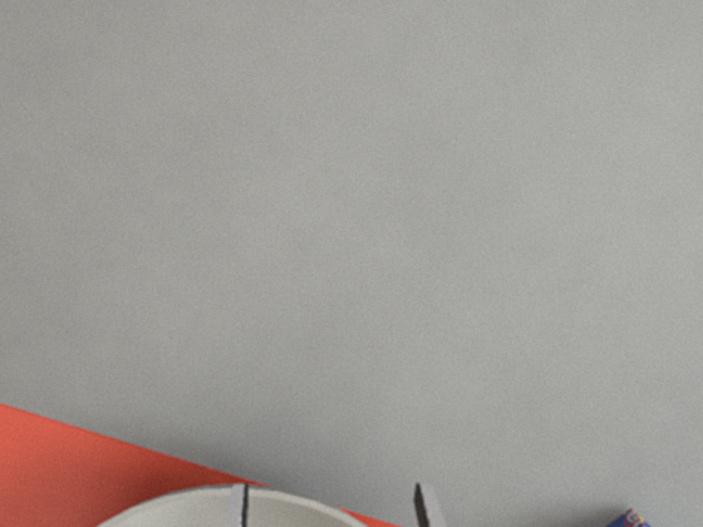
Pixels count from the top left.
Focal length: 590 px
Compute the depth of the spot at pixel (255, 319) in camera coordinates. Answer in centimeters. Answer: Around 21.9 cm.
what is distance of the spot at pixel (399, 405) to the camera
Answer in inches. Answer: Around 9.4 in.
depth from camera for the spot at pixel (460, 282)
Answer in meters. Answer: Around 0.222 m.
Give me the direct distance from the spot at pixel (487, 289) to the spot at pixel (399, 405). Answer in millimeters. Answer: Around 58 mm.
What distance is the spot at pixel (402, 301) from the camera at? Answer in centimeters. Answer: Around 22.3 cm.
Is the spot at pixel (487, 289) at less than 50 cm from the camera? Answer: Yes.
